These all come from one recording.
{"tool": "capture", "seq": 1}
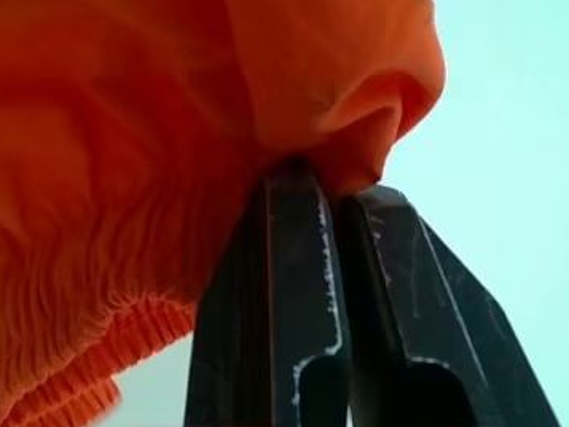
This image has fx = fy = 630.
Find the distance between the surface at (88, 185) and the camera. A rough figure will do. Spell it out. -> one hundred four millimetres
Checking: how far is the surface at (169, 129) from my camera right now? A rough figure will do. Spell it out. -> ninety-seven millimetres
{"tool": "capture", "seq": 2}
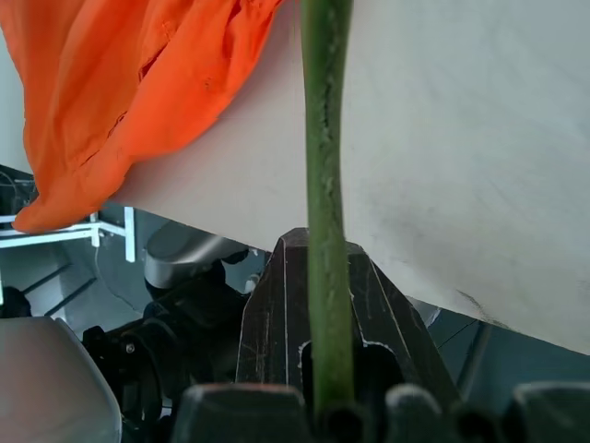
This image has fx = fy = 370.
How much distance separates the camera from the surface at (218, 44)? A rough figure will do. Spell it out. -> one hundred forty-two millimetres
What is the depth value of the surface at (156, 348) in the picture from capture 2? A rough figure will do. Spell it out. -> three hundred seven millimetres
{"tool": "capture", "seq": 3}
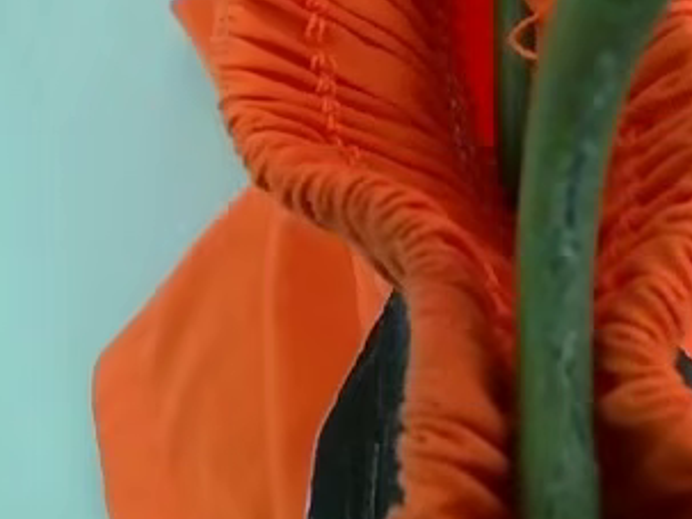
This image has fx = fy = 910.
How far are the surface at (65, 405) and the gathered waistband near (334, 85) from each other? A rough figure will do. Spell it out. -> two hundred sixty-seven millimetres
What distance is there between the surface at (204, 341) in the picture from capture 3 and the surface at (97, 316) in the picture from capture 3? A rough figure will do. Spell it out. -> eighty millimetres
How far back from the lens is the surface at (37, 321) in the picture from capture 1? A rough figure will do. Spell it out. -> one hundred nine millimetres
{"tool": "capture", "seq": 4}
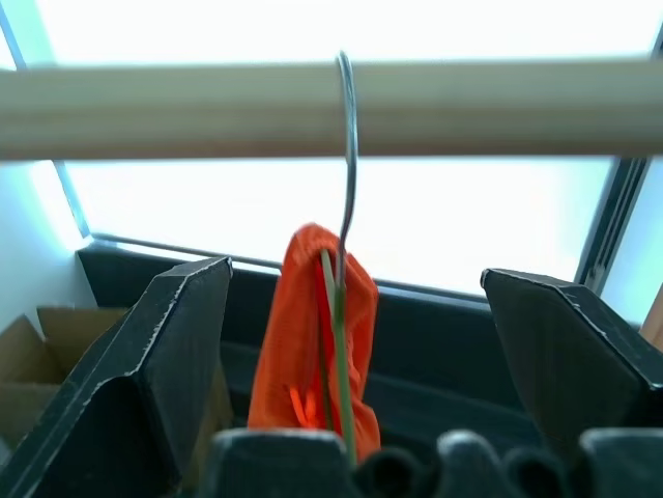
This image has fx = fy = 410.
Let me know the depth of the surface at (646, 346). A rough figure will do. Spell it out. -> sixty-four millimetres
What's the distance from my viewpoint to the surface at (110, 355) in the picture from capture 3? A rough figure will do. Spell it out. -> three hundred nineteen millimetres
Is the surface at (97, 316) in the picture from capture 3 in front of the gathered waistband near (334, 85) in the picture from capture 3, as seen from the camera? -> no
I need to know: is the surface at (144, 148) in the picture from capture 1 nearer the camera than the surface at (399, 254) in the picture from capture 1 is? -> no
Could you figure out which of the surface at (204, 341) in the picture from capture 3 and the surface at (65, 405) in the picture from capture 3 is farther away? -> the surface at (65, 405) in the picture from capture 3
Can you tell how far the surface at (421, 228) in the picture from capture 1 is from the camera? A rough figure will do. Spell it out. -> seventy-four millimetres
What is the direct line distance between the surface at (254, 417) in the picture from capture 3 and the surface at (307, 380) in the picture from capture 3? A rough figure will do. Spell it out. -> twenty-three millimetres
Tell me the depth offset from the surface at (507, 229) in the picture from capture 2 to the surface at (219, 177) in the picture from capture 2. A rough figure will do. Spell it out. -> seventy-six millimetres
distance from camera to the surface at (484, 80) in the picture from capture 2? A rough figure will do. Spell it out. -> one hundred five millimetres
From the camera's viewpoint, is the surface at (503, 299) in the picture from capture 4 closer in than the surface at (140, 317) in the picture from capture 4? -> no
